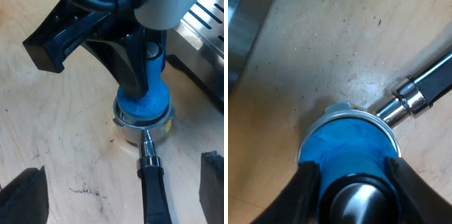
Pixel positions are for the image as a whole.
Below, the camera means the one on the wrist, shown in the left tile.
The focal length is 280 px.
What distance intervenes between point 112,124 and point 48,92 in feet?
0.308

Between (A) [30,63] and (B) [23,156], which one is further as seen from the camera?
(A) [30,63]

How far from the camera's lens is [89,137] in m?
0.317

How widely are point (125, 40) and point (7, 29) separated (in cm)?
30.0

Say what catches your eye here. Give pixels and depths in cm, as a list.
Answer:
- holder (126, 122): 27.6 cm
- espresso machine (223, 56): 29.3 cm

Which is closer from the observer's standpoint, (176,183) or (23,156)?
(176,183)

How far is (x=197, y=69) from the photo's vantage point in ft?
1.031

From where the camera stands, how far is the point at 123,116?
0.910 feet

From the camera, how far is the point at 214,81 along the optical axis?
0.299 metres

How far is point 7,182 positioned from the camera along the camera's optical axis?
0.297 metres

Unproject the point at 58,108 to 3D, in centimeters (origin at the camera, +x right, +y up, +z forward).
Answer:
(-6.4, 0.5, 34.2)

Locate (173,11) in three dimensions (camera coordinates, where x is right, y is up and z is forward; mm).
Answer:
(34, 55, 159)

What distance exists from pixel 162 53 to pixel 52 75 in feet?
0.607

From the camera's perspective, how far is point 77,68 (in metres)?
0.373

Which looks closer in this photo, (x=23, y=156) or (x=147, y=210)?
(x=147, y=210)

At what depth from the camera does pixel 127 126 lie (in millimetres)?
277

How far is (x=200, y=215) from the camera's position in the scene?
0.867 feet

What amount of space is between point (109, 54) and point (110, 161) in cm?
12.5
